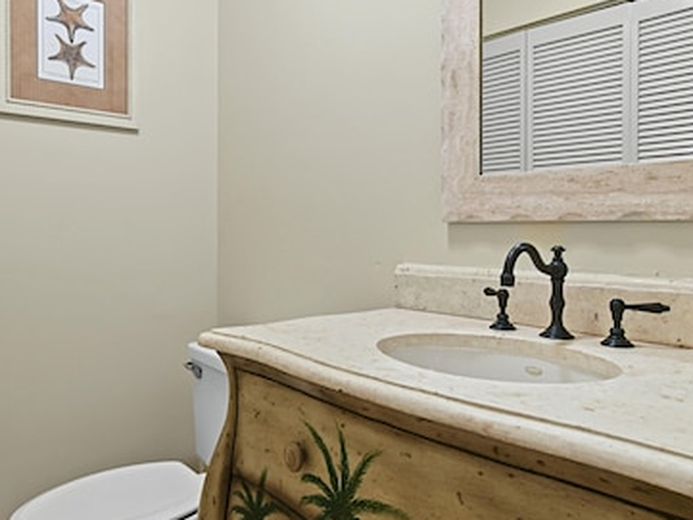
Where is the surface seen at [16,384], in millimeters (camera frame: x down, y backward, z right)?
(383, -1609, -1012)

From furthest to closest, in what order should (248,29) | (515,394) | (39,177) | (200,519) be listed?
(248,29) > (39,177) > (200,519) > (515,394)

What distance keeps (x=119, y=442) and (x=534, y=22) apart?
68.7 inches

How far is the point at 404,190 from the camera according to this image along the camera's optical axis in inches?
57.4

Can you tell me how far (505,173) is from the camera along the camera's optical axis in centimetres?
126

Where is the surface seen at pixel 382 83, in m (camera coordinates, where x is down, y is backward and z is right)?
(-0.47, -1.50, 0.09)

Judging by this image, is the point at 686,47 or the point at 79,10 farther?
the point at 79,10

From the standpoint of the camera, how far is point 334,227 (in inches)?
64.6

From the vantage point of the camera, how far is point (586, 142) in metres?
1.15

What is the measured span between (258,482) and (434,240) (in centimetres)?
73

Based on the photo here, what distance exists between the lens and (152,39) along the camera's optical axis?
1.90 meters

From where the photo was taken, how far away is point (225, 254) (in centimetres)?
207

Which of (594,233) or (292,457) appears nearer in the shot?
(292,457)

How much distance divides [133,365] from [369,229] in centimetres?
98

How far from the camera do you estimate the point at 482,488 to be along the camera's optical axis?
62 cm

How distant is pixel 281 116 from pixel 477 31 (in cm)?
73

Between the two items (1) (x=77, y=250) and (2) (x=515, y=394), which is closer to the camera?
(2) (x=515, y=394)

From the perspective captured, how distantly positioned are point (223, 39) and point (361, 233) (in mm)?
1026

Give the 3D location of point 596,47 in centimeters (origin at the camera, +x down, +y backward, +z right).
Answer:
(-42, -114, 49)

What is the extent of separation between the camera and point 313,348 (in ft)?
2.87

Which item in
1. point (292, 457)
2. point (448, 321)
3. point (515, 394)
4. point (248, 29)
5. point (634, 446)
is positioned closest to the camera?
point (634, 446)

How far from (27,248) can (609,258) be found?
1573mm

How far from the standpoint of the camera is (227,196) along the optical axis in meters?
2.05
